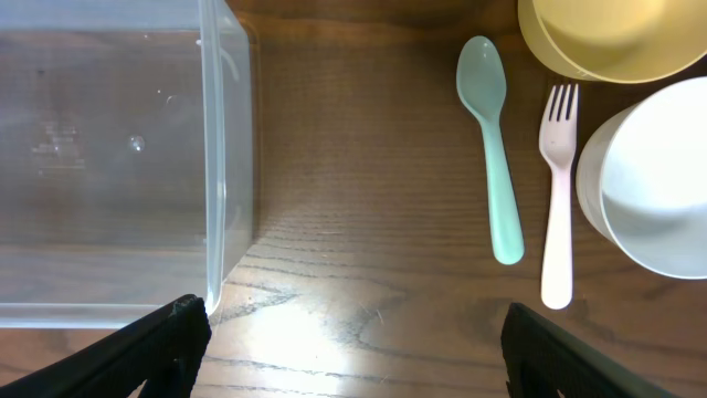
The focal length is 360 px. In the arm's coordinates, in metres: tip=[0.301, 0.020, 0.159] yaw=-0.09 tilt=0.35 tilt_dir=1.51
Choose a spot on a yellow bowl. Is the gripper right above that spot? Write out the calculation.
Yellow bowl: pixel (610, 40)
Going straight down, the gripper lands at: (353, 226)
Error right in the picture ~ 0.176 m
Error up in the picture ~ 0.132 m
Picture right, in the arm's axes = (cos(yaw), sin(yaw)) = (cos(-0.09), sin(-0.09)) = (0.996, -0.090)
Picture up, in the arm's axes = (-sin(yaw), cos(yaw)) = (0.090, 0.996)
Move = error right * picture right + error up * picture up = 0.176 * (0.996, -0.090) + 0.132 * (0.090, 0.996) = (0.187, 0.116) m
Goal = tip + move = (0.301, 0.020) + (0.187, 0.116) = (0.488, 0.136) m
Length of the move = sqrt(0.187**2 + 0.116**2) = 0.220 m
Lined up (within 0.02 m)? 0.220 >= 0.02, so no
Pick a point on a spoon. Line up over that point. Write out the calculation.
Spoon: pixel (479, 67)
Going straight down, the gripper lands at: (353, 226)
Error right in the picture ~ 0.085 m
Error up in the picture ~ 0.111 m
Picture right, in the arm's axes = (cos(yaw), sin(yaw)) = (cos(-0.09), sin(-0.09)) = (0.996, -0.090)
Picture up, in the arm's axes = (-sin(yaw), cos(yaw)) = (0.090, 0.996)
Move = error right * picture right + error up * picture up = 0.085 * (0.996, -0.090) + 0.111 * (0.090, 0.996) = (0.095, 0.103) m
Goal = tip + move = (0.301, 0.020) + (0.095, 0.103) = (0.396, 0.123) m
Length of the move = sqrt(0.095**2 + 0.103**2) = 0.140 m
Lined up already (within 0.02 m)? 0.140 >= 0.02, so no
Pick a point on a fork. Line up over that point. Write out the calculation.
Fork: pixel (558, 127)
Going straight down, the gripper lands at: (353, 226)
Error right in the picture ~ 0.143 m
Error up in the picture ~ 0.072 m
Picture right, in the arm's axes = (cos(yaw), sin(yaw)) = (cos(-0.09), sin(-0.09)) = (0.996, -0.090)
Picture up, in the arm's axes = (-sin(yaw), cos(yaw)) = (0.090, 0.996)
Move = error right * picture right + error up * picture up = 0.143 * (0.996, -0.090) + 0.072 * (0.090, 0.996) = (0.149, 0.059) m
Goal = tip + move = (0.301, 0.020) + (0.149, 0.059) = (0.450, 0.079) m
Length of the move = sqrt(0.149**2 + 0.059**2) = 0.160 m
Lined up already (within 0.02 m)? 0.160 >= 0.02, so no
